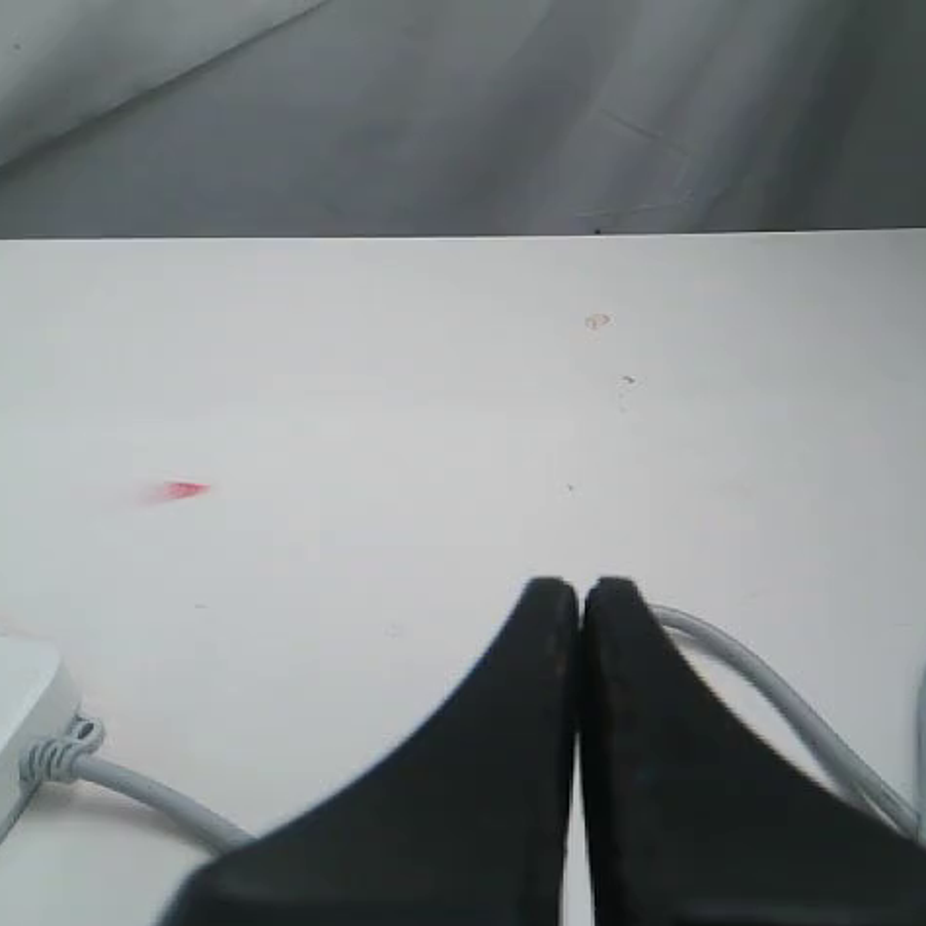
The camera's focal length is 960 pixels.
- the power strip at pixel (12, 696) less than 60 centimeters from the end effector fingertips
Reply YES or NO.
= YES
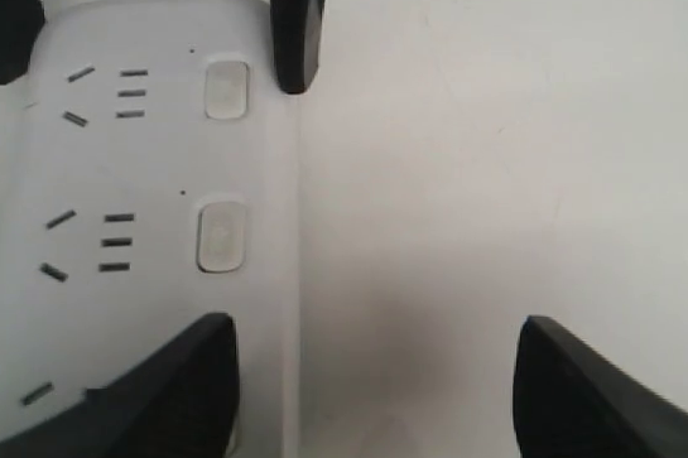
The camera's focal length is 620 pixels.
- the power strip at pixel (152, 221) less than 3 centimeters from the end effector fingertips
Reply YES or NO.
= NO
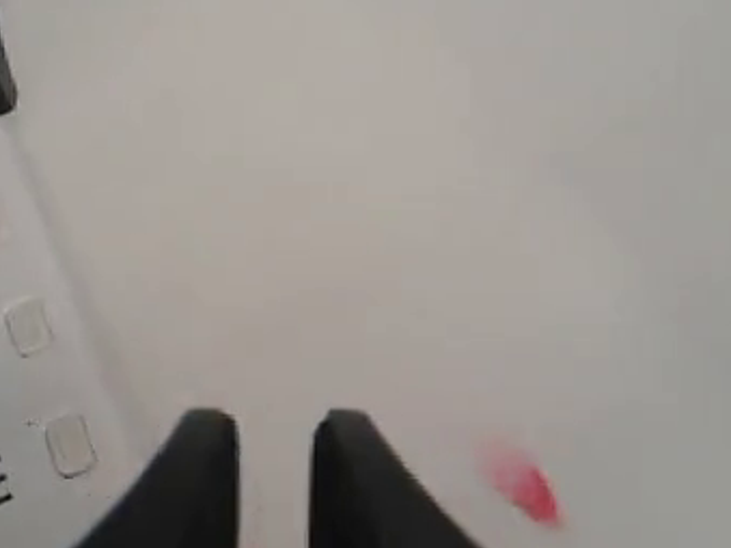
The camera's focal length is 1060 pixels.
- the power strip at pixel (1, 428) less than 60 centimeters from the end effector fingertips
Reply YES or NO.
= YES
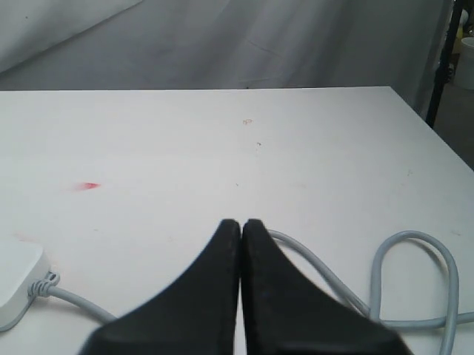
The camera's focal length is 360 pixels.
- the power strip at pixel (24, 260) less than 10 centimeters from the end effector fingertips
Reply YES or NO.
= NO
